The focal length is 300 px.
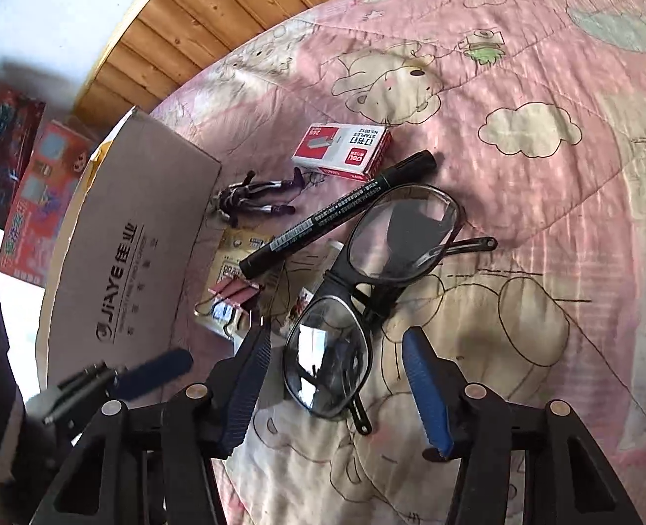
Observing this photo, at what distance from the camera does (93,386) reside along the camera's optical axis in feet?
0.432

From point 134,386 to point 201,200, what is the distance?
0.199 m

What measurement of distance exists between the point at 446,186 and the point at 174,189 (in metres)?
0.238

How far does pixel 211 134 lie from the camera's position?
352 mm

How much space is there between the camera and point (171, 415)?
6.9 cm

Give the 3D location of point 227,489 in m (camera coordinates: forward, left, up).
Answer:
(0.174, 0.074, -0.172)

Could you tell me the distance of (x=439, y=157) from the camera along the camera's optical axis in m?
0.166

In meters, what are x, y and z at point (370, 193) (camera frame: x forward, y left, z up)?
(0.166, -0.027, 0.039)

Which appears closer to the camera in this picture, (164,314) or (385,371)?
(385,371)

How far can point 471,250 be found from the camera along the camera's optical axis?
137 millimetres

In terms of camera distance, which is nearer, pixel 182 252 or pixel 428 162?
pixel 428 162

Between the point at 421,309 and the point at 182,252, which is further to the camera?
the point at 182,252

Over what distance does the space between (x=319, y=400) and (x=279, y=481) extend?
2.86 inches

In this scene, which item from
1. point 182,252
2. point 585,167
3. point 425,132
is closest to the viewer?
point 585,167

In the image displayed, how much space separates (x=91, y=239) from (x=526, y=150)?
12.59 inches

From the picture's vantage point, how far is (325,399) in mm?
148

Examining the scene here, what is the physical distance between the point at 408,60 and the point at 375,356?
0.745 feet

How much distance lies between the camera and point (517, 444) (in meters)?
0.061

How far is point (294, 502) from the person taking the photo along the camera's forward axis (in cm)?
14.5

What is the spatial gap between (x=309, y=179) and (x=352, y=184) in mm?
39

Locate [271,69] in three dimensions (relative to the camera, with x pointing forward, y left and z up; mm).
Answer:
(330, 70, 248)

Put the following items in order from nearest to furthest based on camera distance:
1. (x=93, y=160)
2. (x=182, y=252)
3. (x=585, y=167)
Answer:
1. (x=585, y=167)
2. (x=182, y=252)
3. (x=93, y=160)

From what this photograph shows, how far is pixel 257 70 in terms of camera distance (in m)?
0.354
